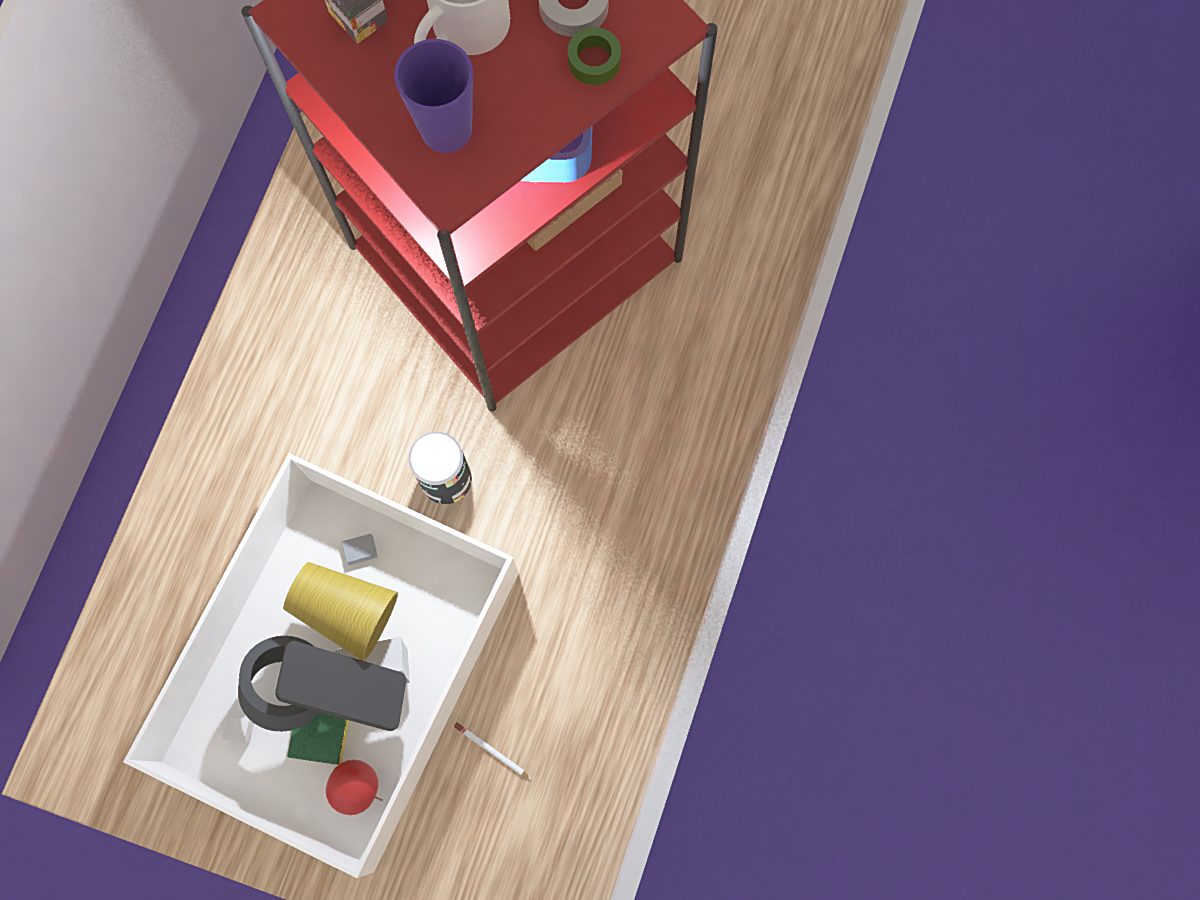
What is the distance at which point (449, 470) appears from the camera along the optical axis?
5.368 ft

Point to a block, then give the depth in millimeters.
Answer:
[238, 729], 1652 millimeters

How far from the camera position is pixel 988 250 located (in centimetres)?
249.9

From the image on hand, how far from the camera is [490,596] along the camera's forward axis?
1.60 m

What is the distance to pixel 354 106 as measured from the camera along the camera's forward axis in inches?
49.67

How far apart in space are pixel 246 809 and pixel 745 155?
1.06 m

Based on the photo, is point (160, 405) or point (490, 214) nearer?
point (490, 214)

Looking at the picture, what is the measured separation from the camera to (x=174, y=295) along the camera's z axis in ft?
8.13

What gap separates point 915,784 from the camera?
7.439ft

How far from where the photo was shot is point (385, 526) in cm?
174.0

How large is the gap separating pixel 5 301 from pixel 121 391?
18.92 inches

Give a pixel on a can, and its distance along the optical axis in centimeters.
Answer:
(440, 467), 163.7 centimeters

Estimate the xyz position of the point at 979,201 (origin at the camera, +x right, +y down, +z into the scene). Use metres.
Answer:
(0.702, -0.459, 2.522)

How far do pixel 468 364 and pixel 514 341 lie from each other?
0.513 feet

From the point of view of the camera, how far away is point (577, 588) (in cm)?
172.4

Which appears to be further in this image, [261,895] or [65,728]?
[261,895]

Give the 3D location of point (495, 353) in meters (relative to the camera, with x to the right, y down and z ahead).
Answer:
(-0.126, -0.116, 1.642)

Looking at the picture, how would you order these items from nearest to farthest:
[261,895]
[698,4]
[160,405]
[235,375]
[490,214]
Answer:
[490,214] → [235,375] → [698,4] → [261,895] → [160,405]

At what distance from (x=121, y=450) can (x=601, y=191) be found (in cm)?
126.1
